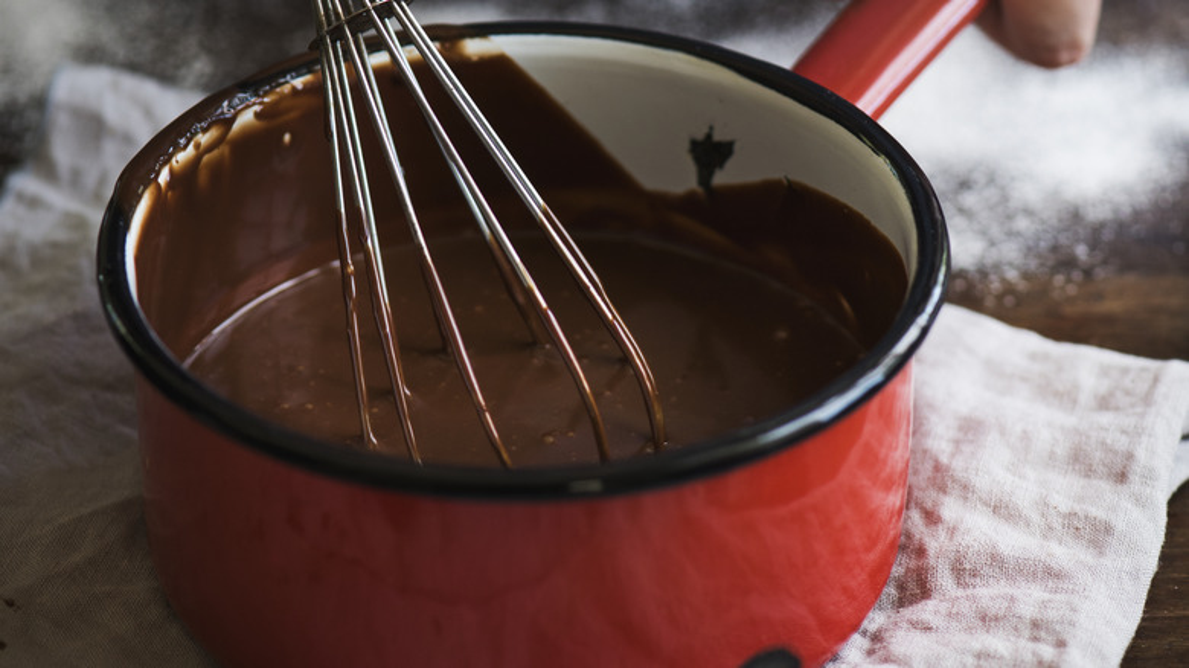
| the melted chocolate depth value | 40.1 cm |
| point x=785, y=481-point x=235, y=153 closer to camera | point x=785, y=481 |
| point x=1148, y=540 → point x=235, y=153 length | 17.9 cm |
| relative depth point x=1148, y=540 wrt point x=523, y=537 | 6.4 cm |
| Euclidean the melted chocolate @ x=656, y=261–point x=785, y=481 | 11.9 cm |
